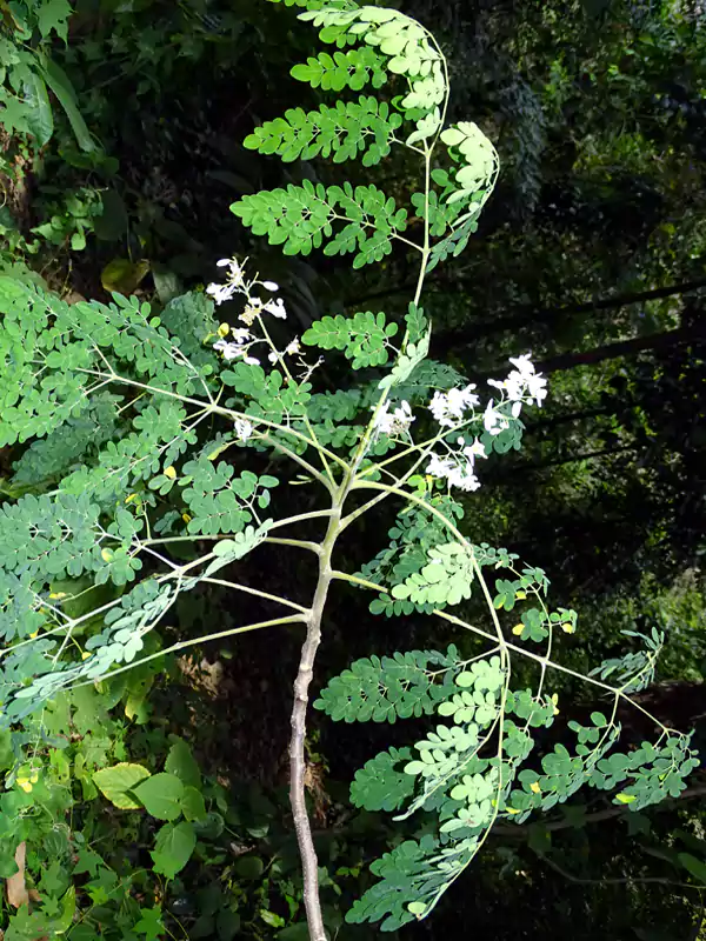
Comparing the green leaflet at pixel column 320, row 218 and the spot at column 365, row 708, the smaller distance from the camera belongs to the green leaflet at pixel column 320, row 218.
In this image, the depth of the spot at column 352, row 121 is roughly 76.9cm.
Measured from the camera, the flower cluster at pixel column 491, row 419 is 83.0cm away.
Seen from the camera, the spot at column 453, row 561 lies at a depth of 79.1cm.
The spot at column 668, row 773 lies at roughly 87.5cm from the camera.
